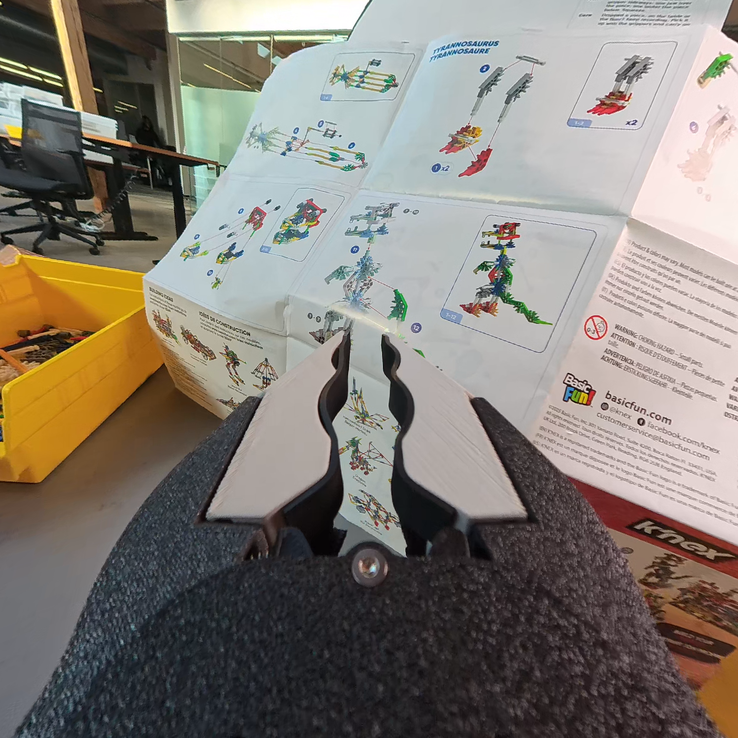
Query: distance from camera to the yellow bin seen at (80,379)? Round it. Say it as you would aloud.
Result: twenty-seven centimetres
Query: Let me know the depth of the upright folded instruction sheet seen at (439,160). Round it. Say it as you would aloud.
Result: twenty-three centimetres
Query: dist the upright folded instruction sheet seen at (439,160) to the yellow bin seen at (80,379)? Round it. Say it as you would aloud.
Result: thirty-five centimetres
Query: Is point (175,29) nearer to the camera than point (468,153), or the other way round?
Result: point (468,153)
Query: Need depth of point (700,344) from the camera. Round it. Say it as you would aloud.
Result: seventeen centimetres
